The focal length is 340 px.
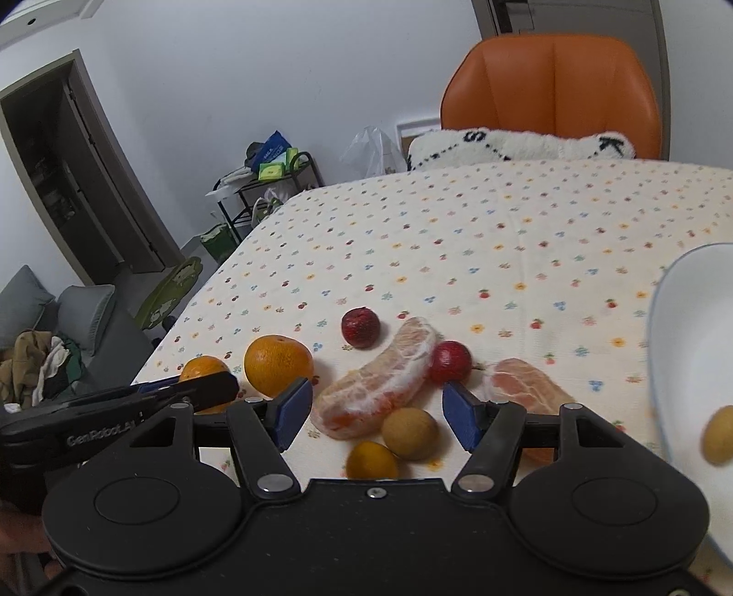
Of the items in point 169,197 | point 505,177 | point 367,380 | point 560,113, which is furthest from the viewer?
point 169,197

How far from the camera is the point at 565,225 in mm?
252

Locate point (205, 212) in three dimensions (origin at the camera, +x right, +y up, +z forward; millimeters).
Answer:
(-1283, 682, 2264)

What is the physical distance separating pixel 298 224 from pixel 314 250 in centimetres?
8.1

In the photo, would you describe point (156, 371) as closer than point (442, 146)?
Yes

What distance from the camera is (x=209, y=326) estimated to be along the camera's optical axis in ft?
0.968

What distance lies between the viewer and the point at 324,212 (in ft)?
1.323

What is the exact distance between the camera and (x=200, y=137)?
1.807 meters

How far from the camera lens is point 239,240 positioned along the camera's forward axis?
201.4 centimetres

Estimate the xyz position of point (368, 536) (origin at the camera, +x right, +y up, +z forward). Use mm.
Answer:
(-1, -36, 44)

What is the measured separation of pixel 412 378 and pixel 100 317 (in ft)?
4.881

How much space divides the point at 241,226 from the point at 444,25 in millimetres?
1638

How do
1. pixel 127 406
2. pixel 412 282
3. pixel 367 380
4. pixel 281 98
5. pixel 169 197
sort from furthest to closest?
pixel 169 197 → pixel 281 98 → pixel 412 282 → pixel 367 380 → pixel 127 406

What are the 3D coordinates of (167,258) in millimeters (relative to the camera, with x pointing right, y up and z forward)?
(-1723, 370, 2422)

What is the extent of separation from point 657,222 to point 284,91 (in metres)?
1.809

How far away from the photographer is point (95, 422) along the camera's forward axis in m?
0.102

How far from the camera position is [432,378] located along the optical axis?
17.6 cm

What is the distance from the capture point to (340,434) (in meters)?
0.168

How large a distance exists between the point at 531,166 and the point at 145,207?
2.658 metres

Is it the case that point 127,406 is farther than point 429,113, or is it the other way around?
point 429,113

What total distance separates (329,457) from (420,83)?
5.290 feet

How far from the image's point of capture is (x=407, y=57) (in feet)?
4.112

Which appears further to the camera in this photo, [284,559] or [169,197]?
[169,197]
